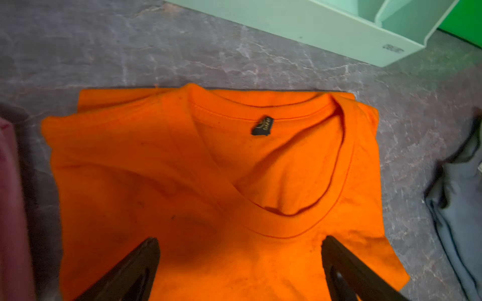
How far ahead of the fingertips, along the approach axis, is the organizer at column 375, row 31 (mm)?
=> approx. 137 millimeters
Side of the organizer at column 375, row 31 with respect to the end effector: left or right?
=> right
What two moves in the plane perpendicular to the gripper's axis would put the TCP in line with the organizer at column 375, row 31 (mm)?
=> right: 136 millimeters / up: 110 millimeters
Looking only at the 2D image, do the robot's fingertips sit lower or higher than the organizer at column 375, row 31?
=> lower
